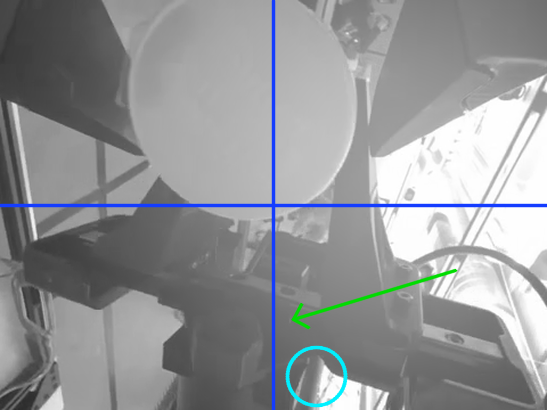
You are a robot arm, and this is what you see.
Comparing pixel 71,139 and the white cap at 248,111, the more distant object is pixel 71,139.
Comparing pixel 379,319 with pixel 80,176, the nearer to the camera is pixel 379,319.
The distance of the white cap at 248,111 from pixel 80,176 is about two hundred thirteen centimetres.
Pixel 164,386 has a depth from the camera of four hundred forty-two centimetres.
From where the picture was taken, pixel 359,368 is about eleven centimetres away.
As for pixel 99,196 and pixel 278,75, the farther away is pixel 99,196.
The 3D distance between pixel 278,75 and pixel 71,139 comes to two hundred one centimetres.
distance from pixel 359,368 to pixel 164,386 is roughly four hundred ninety-seven centimetres
